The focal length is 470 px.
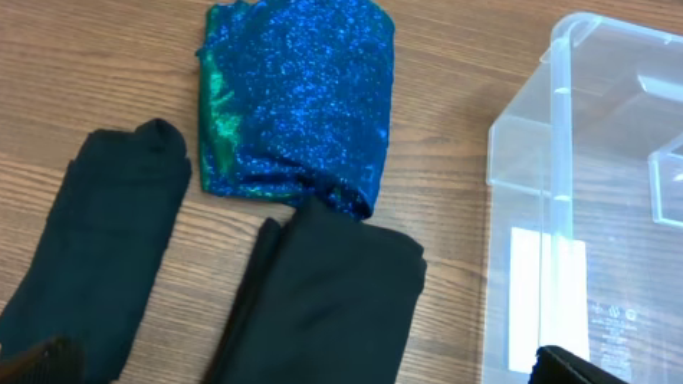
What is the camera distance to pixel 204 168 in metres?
0.39

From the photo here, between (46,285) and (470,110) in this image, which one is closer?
(46,285)

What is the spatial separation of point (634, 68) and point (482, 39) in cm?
16.1

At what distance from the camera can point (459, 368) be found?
0.39 meters

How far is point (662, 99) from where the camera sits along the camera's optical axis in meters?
0.41

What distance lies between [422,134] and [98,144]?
0.950 feet

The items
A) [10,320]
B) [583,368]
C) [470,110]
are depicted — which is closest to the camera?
[583,368]

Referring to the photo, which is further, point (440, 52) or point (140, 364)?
point (440, 52)

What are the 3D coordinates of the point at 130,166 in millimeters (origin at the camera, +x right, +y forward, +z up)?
(-166, 354, 20)

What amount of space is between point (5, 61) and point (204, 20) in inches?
7.34

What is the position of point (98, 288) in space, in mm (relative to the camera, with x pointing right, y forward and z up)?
(-181, 333, -72)

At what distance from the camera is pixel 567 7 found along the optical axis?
21.65 inches

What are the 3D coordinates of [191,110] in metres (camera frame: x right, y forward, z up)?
(-0.138, 0.421, 0.075)

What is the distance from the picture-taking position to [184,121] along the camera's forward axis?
416 millimetres

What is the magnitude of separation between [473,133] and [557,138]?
0.15m

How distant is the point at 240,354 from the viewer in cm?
31.9

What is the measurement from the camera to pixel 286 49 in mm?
376

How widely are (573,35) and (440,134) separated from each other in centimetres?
14.1

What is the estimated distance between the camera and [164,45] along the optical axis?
0.44 metres

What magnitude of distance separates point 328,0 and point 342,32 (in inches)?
1.33

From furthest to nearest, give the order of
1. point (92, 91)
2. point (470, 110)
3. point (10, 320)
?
point (470, 110) > point (92, 91) > point (10, 320)

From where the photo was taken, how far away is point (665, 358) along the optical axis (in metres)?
0.43

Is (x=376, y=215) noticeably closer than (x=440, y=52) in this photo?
Yes
